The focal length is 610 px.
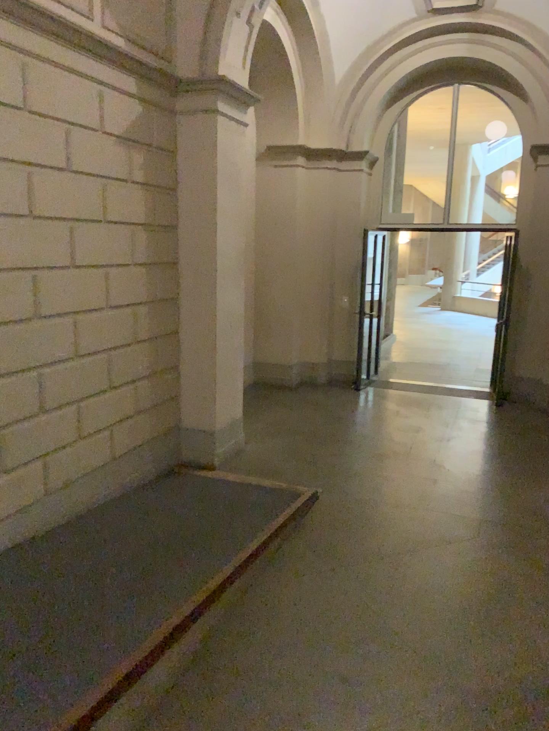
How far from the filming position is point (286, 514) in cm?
411

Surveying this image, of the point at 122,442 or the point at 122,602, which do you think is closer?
the point at 122,602

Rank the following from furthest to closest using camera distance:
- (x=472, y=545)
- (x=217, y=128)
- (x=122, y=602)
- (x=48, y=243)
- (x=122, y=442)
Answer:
1. (x=217, y=128)
2. (x=122, y=442)
3. (x=472, y=545)
4. (x=48, y=243)
5. (x=122, y=602)

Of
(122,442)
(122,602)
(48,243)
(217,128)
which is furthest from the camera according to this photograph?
(217,128)

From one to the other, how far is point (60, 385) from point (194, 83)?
2495mm

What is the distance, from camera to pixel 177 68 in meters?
4.49

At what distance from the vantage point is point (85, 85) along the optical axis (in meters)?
3.71

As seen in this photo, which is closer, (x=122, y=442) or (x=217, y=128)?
(x=122, y=442)

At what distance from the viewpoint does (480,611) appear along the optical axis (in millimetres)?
3260

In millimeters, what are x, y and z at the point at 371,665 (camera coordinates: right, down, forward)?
(444, 1397, 2812)

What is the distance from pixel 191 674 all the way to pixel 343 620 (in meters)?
0.85

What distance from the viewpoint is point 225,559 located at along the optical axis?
3.37 metres

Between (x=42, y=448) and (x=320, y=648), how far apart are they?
1954 millimetres

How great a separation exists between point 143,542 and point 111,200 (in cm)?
221

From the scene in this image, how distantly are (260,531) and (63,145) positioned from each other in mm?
2597

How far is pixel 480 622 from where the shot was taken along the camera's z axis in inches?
124

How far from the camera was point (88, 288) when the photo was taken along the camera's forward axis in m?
3.89

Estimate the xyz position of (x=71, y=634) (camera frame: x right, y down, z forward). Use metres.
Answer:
(-0.88, 1.17, 2.62)

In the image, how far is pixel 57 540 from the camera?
3586 mm

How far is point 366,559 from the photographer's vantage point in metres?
3.76

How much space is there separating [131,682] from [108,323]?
2.43m

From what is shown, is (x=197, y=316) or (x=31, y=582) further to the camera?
(x=197, y=316)

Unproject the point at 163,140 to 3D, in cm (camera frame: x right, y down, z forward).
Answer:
(-85, -169, 460)
